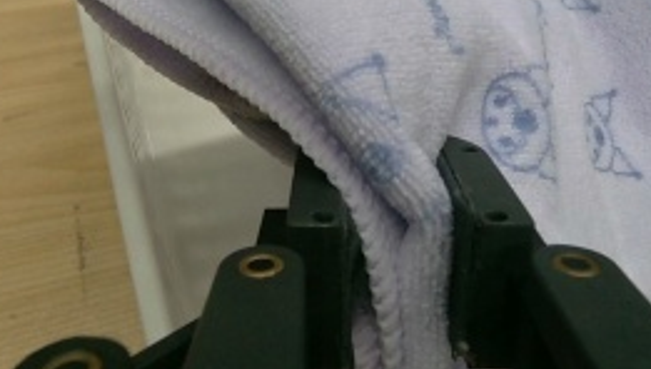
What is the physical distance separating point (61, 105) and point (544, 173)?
217 mm

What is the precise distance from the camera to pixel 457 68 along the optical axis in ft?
0.327

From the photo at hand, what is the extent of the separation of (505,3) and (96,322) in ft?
0.565

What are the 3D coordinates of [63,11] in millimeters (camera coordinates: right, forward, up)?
(-138, 280, 92)

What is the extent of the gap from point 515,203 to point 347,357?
0.035 metres

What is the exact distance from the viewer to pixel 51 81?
0.837ft

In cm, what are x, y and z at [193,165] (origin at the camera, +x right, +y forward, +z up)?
(-5.7, 23.7, 0.8)

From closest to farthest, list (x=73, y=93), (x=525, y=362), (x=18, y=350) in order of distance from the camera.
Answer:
(x=525, y=362) < (x=18, y=350) < (x=73, y=93)

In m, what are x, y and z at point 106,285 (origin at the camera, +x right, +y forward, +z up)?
(-0.082, 0.207, -0.038)

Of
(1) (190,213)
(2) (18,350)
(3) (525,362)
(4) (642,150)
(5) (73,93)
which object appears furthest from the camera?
(5) (73,93)

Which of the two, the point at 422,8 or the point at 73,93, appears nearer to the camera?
the point at 422,8

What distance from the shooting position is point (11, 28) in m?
0.270

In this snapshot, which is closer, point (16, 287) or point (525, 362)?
point (525, 362)

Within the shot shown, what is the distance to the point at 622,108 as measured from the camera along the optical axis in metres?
0.147

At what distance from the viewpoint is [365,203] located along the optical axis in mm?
86

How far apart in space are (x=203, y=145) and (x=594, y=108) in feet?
0.531

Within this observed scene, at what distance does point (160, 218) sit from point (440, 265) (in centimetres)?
15.9

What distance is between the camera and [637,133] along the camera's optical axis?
14.6 centimetres

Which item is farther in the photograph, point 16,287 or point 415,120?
point 16,287

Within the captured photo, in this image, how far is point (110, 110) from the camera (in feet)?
0.484

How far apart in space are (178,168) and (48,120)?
65 millimetres

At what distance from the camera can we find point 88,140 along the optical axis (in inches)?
9.43

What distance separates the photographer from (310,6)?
0.089m
